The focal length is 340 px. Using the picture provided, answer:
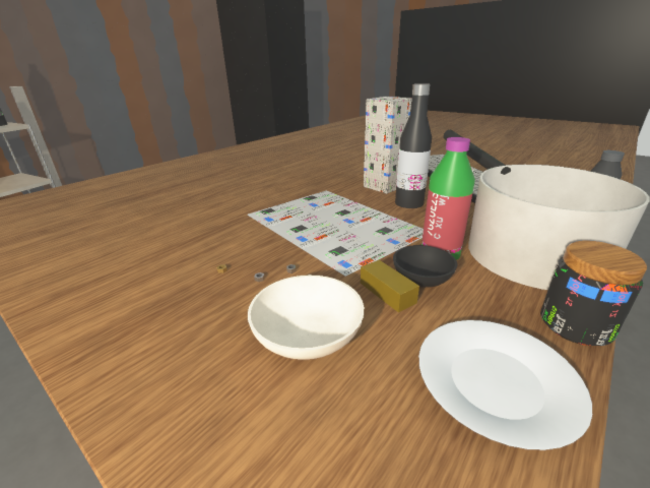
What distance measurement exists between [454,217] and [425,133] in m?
0.229

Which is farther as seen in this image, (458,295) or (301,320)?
(458,295)

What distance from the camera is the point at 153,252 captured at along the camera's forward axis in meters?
0.569

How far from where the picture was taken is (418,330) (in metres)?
0.395

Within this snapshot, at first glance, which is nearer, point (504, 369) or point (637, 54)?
point (504, 369)

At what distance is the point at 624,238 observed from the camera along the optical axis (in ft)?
1.386

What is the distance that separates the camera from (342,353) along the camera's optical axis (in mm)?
367

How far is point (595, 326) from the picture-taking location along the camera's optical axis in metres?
0.351

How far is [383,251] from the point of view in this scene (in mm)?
555

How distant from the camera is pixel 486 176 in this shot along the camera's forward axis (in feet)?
1.799

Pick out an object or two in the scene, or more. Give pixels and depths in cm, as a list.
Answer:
- plate (505, 384): 32.3 cm
- box (384, 140): 74.2 cm
- pot (544, 231): 42.5 cm

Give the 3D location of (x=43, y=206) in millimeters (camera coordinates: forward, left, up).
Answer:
(761, 624, 82)

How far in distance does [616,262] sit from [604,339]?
0.083 metres

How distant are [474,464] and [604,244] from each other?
0.271 m

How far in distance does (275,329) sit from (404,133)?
457mm

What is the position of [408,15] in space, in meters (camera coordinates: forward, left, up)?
(1.825, -0.445, 1.211)

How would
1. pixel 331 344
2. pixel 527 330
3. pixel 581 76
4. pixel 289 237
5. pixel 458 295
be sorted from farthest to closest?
pixel 581 76, pixel 289 237, pixel 458 295, pixel 527 330, pixel 331 344

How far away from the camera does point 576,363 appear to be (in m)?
0.349
